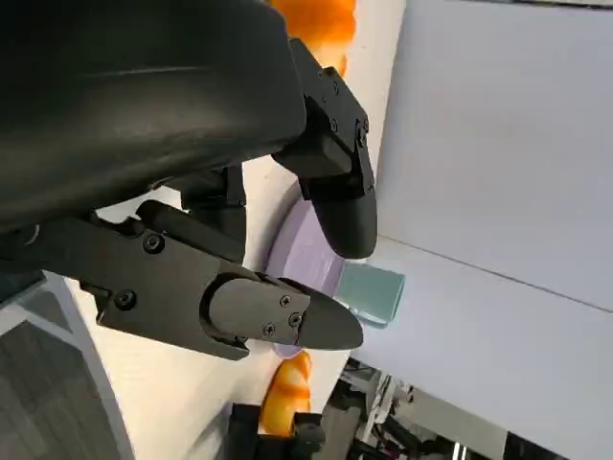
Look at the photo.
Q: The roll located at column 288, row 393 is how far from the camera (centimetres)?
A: 42.9 cm
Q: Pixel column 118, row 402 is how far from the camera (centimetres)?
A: 21.2 cm
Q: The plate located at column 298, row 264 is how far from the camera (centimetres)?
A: 39.9 cm
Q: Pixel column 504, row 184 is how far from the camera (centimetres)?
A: 53.9 cm
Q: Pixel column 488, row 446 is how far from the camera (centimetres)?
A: 130.1 cm
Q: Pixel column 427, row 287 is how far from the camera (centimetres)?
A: 70.7 cm
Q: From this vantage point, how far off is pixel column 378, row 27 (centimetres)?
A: 43.0 cm
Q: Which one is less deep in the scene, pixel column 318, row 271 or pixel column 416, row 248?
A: pixel column 318, row 271
